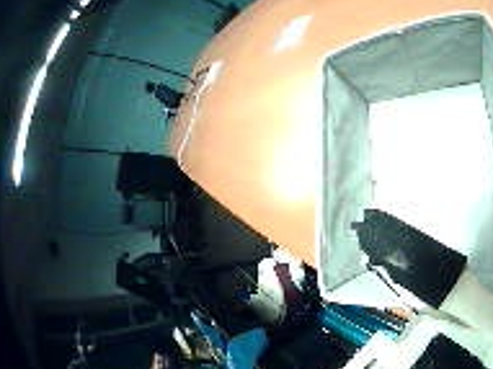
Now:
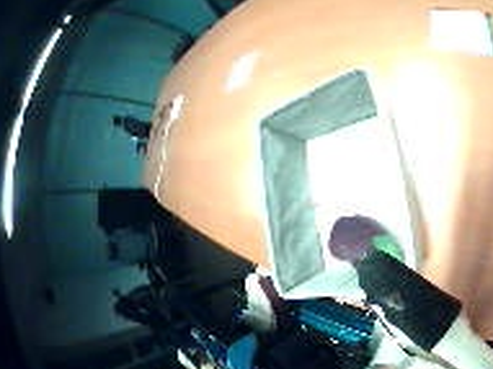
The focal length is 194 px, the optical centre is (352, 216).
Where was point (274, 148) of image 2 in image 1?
[339, 95]
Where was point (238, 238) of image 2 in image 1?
[263, 216]
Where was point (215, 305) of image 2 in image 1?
[221, 285]
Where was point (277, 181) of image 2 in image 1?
[338, 138]
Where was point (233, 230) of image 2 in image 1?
[259, 204]
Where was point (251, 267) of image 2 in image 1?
[269, 250]
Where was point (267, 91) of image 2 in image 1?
[322, 52]
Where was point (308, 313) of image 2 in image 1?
[334, 315]
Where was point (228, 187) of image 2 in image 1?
[261, 153]
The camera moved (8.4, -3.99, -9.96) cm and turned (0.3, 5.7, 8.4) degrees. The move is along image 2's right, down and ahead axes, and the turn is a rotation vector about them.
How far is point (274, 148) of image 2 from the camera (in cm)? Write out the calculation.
Match in image 1: (339, 95)
Lens distortion: too large to triangulate
Depth by eye ~ 36.9 cm
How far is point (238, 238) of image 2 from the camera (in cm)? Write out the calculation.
Match in image 1: (263, 216)
Lens distortion: too large to triangulate
Depth by eye ~ 61.3 cm
